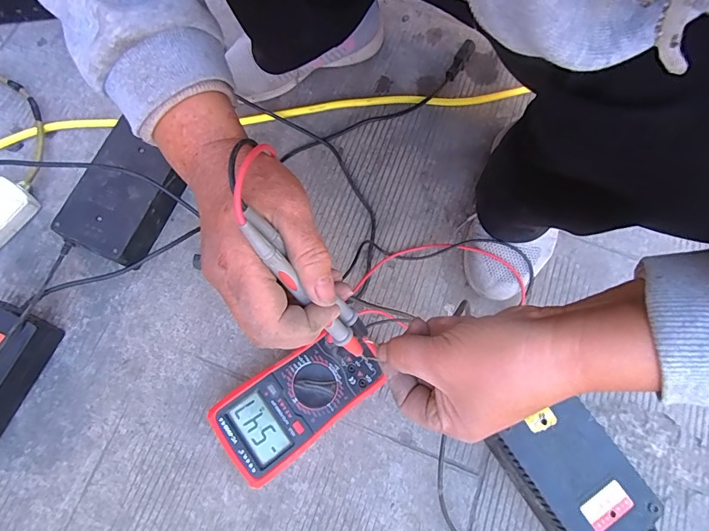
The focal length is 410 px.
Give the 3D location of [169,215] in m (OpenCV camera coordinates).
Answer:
(-0.234, -0.063, 0.496)

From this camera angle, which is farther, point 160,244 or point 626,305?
point 160,244

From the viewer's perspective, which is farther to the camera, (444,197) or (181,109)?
(444,197)

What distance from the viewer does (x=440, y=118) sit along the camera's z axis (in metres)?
0.577

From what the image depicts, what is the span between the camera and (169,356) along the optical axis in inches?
17.87

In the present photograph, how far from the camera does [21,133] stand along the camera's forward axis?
0.502 m

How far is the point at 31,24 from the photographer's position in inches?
21.70

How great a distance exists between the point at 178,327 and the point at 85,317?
11.1 centimetres

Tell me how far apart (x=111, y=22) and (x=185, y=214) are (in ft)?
1.027

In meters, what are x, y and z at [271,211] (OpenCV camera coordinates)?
(-0.046, -0.030, 0.222)

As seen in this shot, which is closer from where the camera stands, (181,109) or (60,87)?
(181,109)

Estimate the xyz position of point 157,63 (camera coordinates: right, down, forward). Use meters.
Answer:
(-0.113, -0.116, 0.225)

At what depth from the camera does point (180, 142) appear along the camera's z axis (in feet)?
0.773

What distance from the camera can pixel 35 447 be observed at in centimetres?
41.3

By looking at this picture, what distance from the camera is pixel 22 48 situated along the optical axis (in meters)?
0.543

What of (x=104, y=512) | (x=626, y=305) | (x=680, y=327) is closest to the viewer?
(x=680, y=327)

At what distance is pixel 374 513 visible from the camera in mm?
437

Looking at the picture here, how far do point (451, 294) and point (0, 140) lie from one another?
615 mm

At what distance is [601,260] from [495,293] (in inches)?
6.10

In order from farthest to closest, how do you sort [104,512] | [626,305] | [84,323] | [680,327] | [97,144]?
[97,144] → [84,323] → [104,512] → [626,305] → [680,327]

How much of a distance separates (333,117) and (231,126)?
0.342 m

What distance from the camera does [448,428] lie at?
25.2 centimetres

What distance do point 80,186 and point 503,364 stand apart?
46.9 cm
